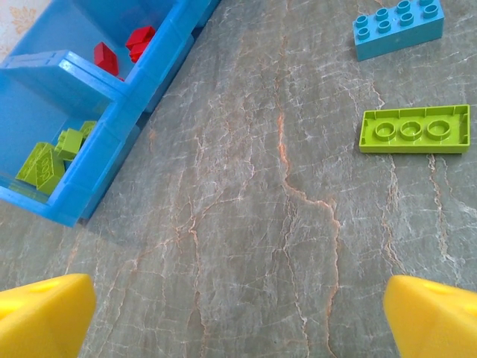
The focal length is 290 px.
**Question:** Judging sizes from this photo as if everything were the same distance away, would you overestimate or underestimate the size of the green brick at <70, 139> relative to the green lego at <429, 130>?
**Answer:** underestimate

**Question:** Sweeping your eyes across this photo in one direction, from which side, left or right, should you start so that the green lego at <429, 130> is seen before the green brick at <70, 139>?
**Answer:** right

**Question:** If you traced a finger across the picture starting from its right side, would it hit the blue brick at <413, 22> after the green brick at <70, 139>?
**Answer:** no

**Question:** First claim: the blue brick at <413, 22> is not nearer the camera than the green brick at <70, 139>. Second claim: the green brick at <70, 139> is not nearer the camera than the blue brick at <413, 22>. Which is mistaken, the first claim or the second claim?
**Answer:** the first claim

